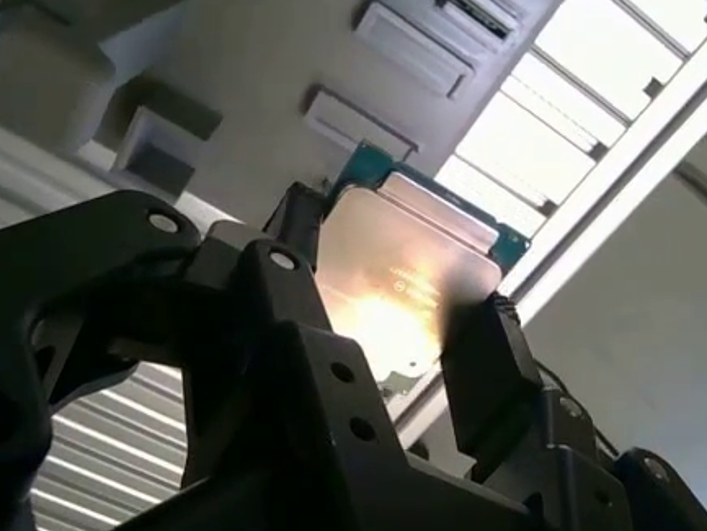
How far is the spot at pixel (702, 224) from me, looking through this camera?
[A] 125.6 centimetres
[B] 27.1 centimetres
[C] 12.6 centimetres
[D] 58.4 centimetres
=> [A] 125.6 centimetres
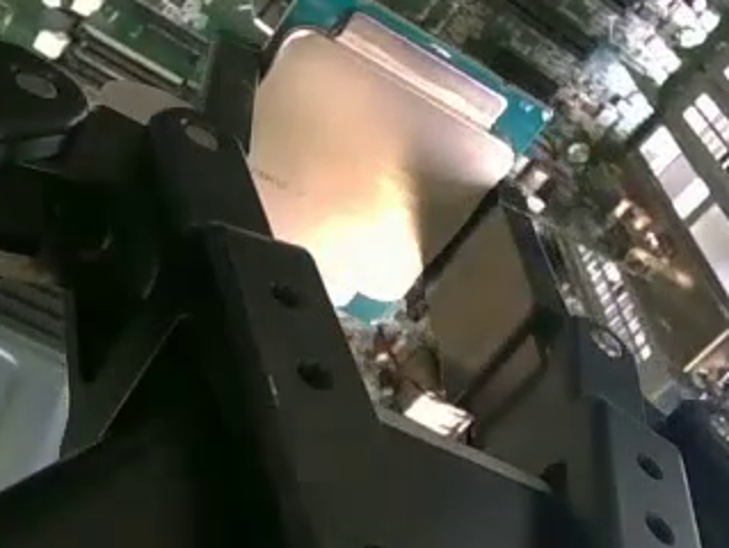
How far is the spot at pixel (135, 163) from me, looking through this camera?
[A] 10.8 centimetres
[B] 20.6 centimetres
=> [A] 10.8 centimetres
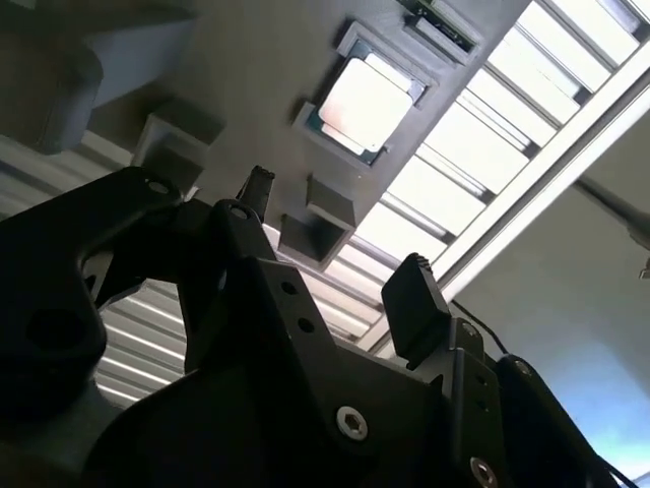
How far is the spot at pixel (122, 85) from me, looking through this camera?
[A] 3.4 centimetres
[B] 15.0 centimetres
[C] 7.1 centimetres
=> [B] 15.0 centimetres
